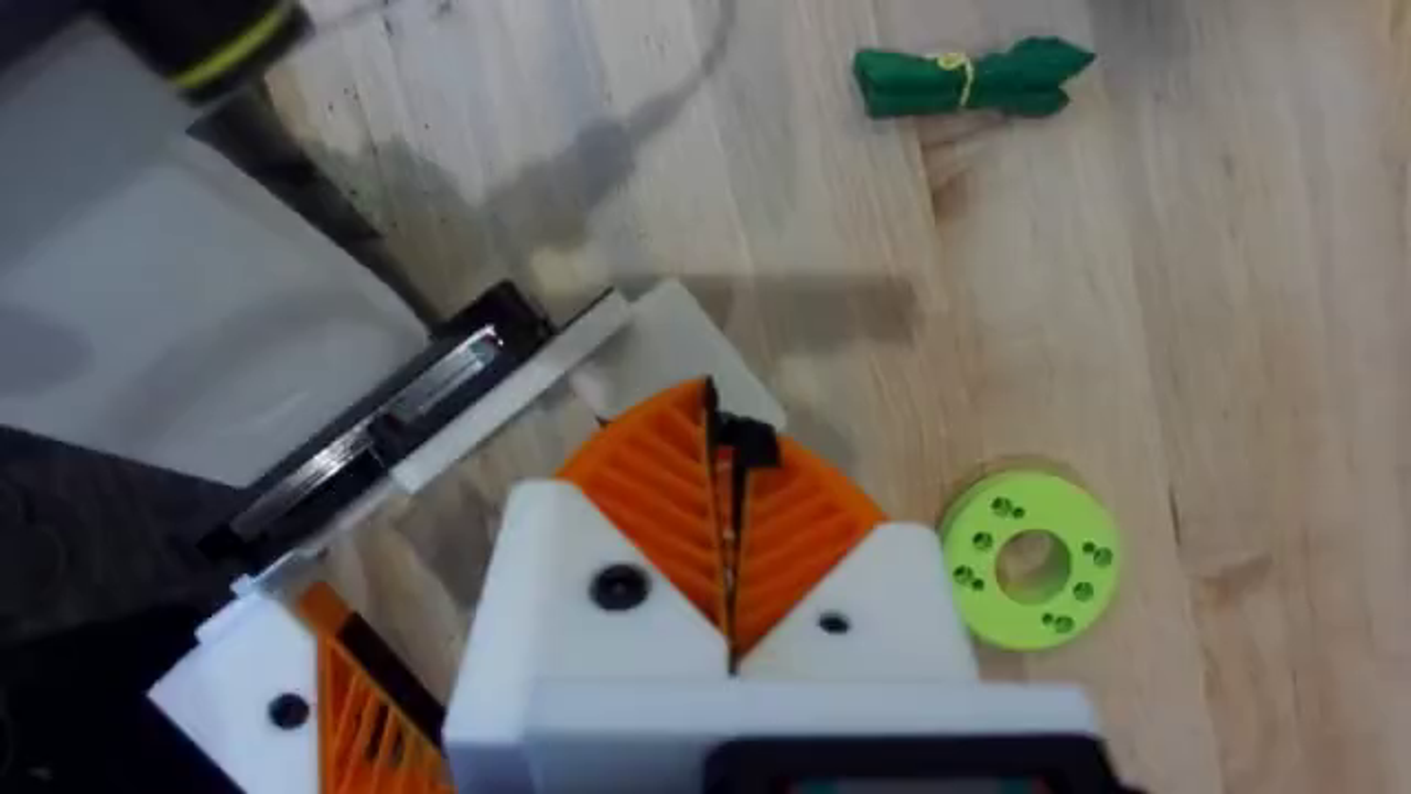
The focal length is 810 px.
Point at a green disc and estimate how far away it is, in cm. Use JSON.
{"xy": [1030, 614], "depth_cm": 39.2}
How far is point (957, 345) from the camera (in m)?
0.395
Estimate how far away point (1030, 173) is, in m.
0.387
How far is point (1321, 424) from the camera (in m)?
0.408
